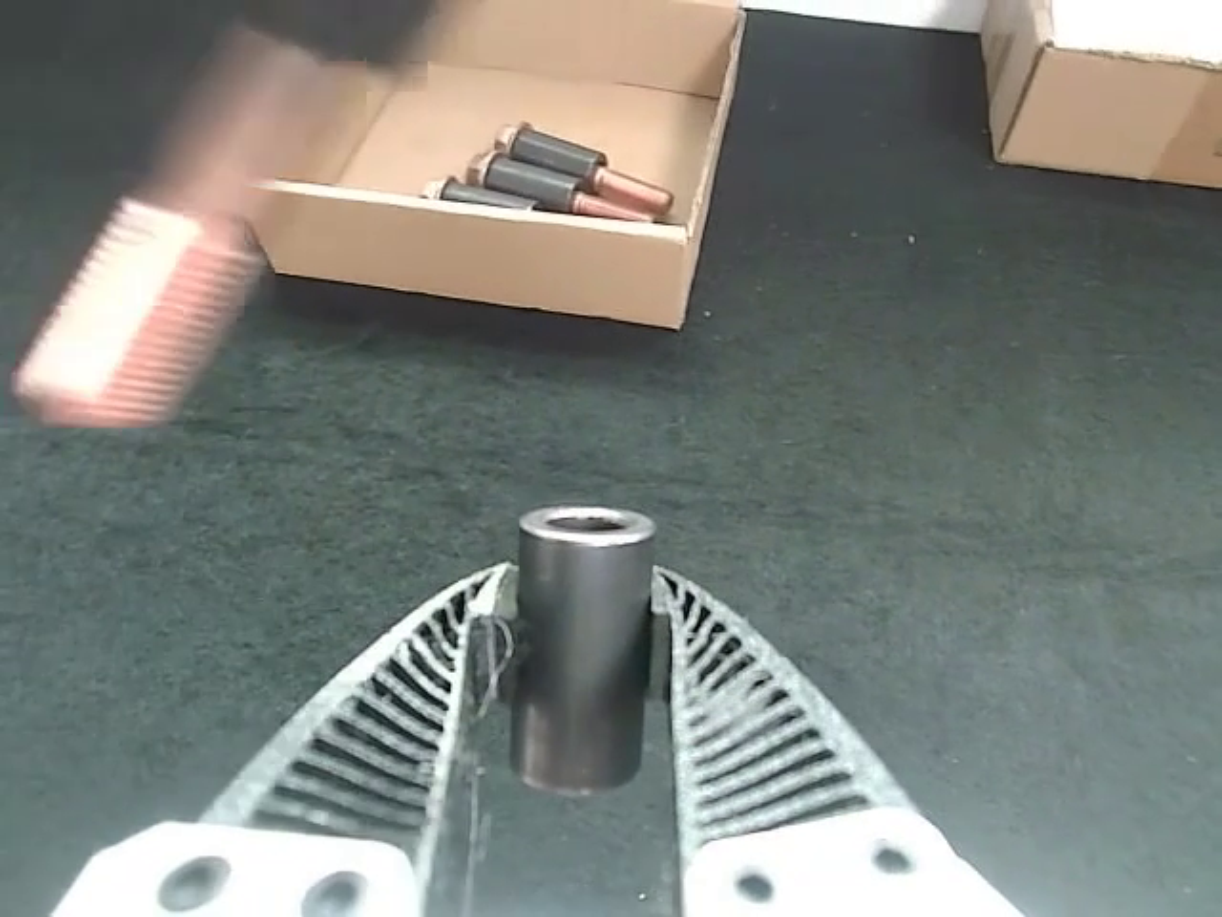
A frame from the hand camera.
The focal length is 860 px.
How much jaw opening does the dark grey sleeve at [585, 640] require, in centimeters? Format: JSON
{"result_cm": 2.0}
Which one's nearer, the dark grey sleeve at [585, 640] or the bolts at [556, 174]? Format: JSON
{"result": "dark grey sleeve"}
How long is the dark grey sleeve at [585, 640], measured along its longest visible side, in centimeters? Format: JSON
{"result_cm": 4.2}
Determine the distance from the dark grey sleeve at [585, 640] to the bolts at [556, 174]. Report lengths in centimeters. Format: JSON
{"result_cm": 25.7}
